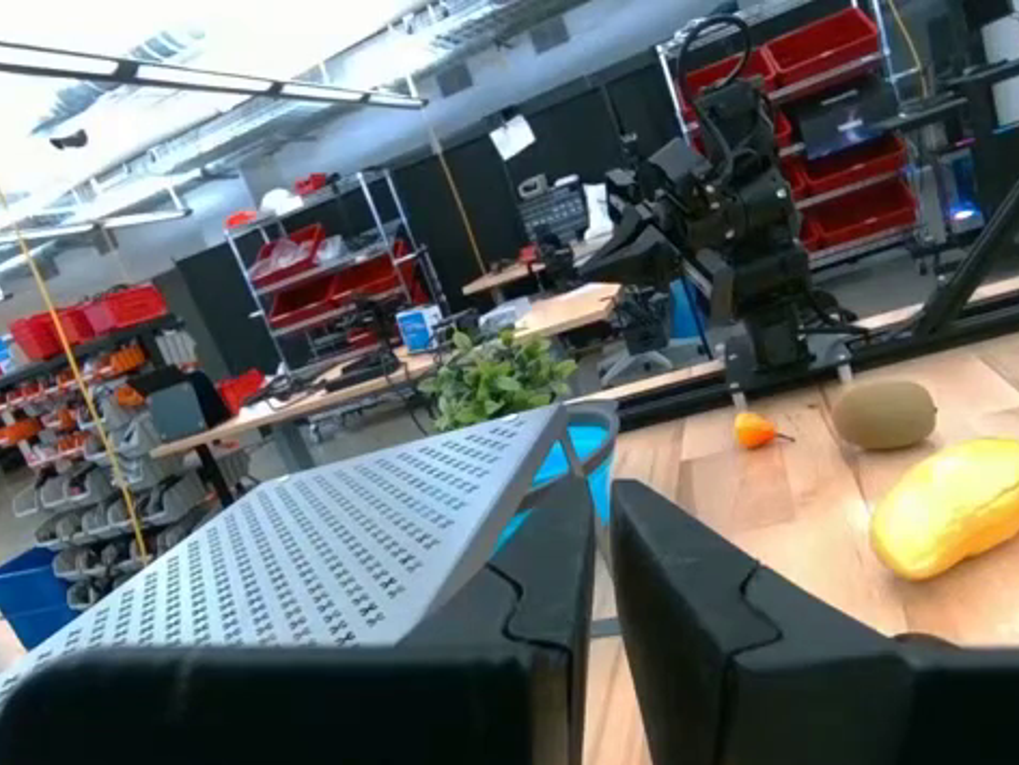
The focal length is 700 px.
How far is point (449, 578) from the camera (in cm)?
25.4
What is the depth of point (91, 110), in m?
4.656
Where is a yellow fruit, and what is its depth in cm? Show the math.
Position in the image: (959, 505)
Edges: (934, 455), (981, 549)
Size in pixels = sqrt((981 - 934)^2 + (549 - 455)^2) = 105 px
Actual size: about 5.8 cm
Depth = focal length * actual size / size in pixels = 700 * 5.8 / 105 = 38.7 cm
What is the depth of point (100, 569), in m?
3.090
